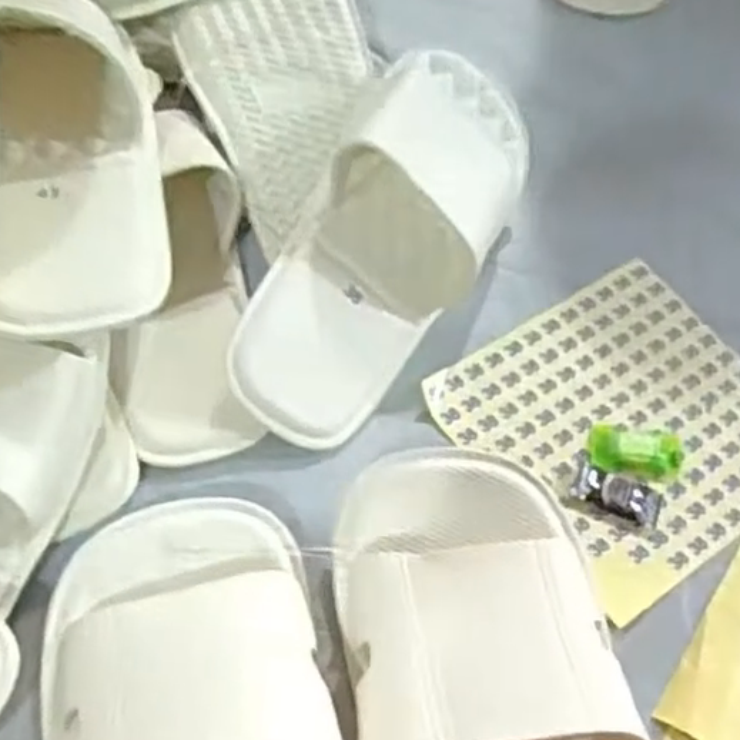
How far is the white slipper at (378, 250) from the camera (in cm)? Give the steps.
Opposite edges: (481, 72), (280, 438)
Actual span across the line of sight ≈ 21.6 cm
Apparent span = √((481 − 280)² + (438 − 72)²) = 418 px
Focal length ≈ 970 px
Depth = focal length × actual span ÷ apparent span = 970 × 21.6 ÷ 418 = 50.1 cm
